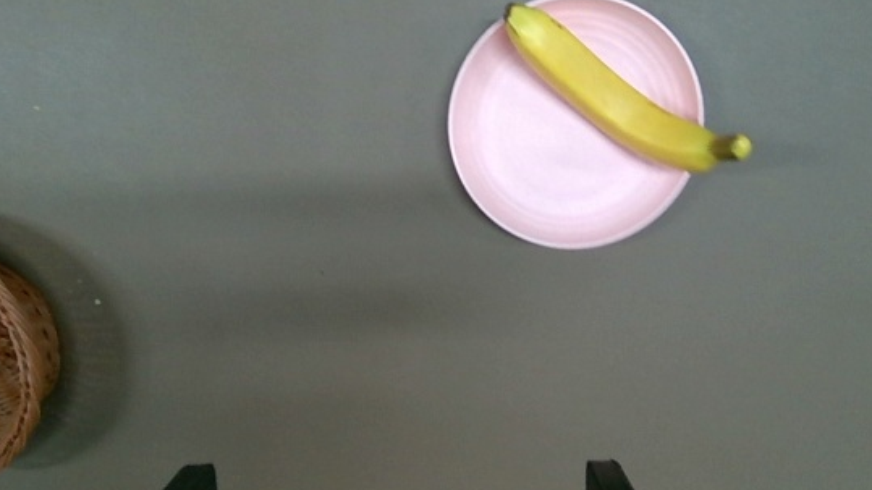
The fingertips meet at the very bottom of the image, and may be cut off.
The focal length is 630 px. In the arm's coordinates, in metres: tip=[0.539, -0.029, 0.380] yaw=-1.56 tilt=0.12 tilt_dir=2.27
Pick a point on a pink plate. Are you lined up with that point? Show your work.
Pink plate: pixel (554, 181)
Going straight down, the gripper lands at: (467, 230)
Offset right in the image ≈ 0.071 m
Offset up in the image ≈ 0.042 m
Image right, in the arm's axes = (cos(yaw), sin(yaw)) = (cos(-1.56), sin(-1.56)) = (0.011, -1.000)
Image up, in the arm's axes = (-sin(yaw), cos(yaw)) = (1.000, 0.011)
Move = offset right * image right + offset up * image up = 0.071 * (0.011, -1.000) + 0.042 * (1.000, 0.011) = (0.043, -0.071) m
Goal = tip + move = (0.539, -0.029) + (0.043, -0.071) = (0.582, -0.100) m
Length of the move = sqrt(0.043^2 + (-0.071)^2) = 0.083 m
Lined up (within 0.02 m)? 0.083 >= 0.02, so no
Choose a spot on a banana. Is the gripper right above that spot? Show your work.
Banana: pixel (589, 84)
Going straight down, the gripper lands at: (467, 230)
Offset right in the image ≈ 0.094 m
Offset up in the image ≈ 0.118 m
Image right, in the arm's axes = (cos(yaw), sin(yaw)) = (cos(-1.56), sin(-1.56)) = (0.011, -1.000)
Image up, in the arm's axes = (-sin(yaw), cos(yaw)) = (1.000, 0.011)
Move = offset right * image right + offset up * image up = 0.094 * (0.011, -1.000) + 0.118 * (1.000, 0.011) = (0.119, -0.093) m
Goal = tip + move = (0.539, -0.029) + (0.119, -0.093) = (0.658, -0.122) m
Length of the move = sqrt(0.119^2 + (-0.093)^2) = 0.151 m
Lined up (within 0.02 m)? 0.151 >= 0.02, so no
